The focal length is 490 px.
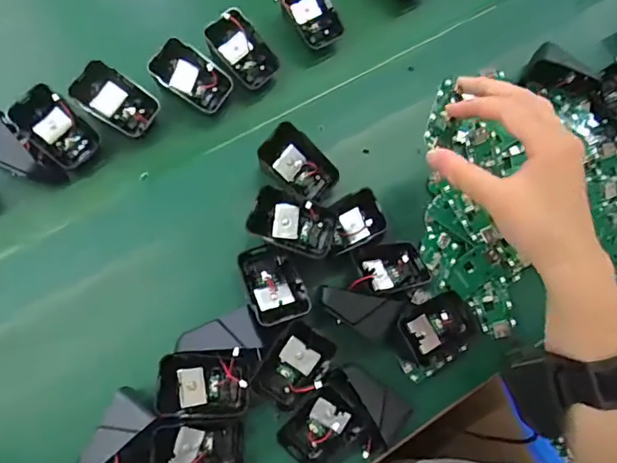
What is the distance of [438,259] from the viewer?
434 mm

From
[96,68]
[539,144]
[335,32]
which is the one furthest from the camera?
[335,32]

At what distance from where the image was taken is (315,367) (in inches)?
15.30

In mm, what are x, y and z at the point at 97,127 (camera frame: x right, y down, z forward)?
(-192, -94, 449)

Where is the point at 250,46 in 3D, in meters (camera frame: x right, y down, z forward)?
(-0.054, -0.173, 0.463)

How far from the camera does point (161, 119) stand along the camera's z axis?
463 mm

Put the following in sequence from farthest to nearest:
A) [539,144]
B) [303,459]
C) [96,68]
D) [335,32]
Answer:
[335,32], [96,68], [303,459], [539,144]

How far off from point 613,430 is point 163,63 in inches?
18.50

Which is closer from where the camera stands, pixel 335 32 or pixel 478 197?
pixel 478 197

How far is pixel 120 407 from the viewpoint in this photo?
1.159 feet

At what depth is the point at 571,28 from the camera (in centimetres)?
53.4

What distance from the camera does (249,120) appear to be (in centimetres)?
47.9

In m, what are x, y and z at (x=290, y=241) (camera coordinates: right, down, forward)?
(-0.015, 0.008, 0.410)

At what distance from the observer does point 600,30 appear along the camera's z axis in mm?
522

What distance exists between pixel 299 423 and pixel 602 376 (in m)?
0.220

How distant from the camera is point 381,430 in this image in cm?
36.2

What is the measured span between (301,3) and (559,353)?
386 millimetres

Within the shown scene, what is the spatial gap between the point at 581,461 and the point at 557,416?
64 millimetres

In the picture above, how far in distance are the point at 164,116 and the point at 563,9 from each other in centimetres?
44.4

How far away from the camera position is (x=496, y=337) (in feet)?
1.412

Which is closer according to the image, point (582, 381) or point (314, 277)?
point (582, 381)

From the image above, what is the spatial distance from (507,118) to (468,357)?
207mm
